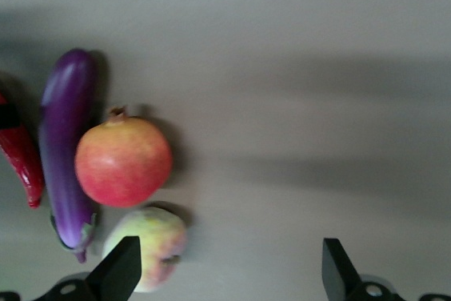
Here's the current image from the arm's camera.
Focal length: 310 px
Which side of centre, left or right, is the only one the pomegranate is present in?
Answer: left
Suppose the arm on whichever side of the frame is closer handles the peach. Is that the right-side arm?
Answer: no
